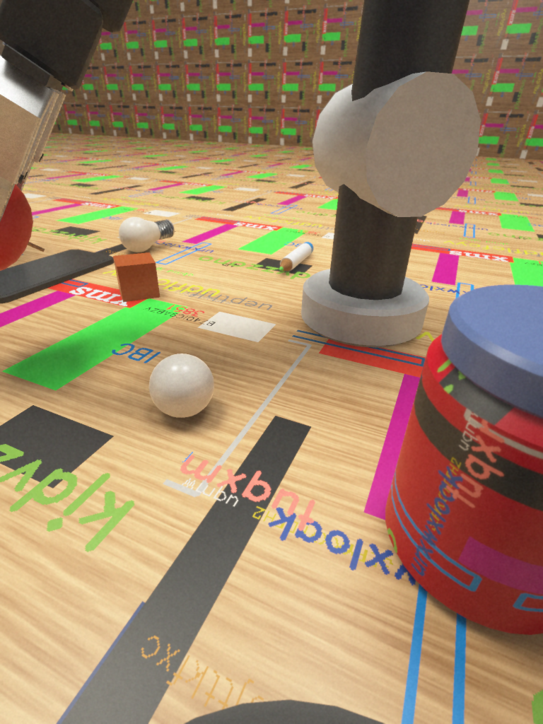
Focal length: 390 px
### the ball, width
~3.8 centimetres

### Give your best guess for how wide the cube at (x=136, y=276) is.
~3.8 centimetres

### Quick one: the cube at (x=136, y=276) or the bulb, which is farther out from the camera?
the bulb

